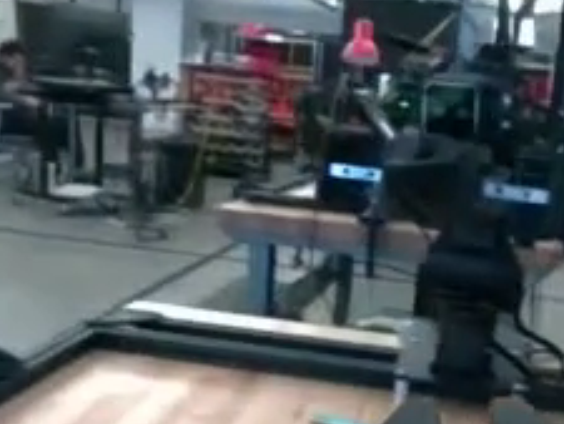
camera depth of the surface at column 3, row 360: 0.69 m
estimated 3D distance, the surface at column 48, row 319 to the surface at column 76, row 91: 2.22 m
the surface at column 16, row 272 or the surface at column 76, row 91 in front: the surface at column 16, row 272
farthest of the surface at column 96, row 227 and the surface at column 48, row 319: the surface at column 96, row 227
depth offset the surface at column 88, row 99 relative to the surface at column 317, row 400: 4.76 m
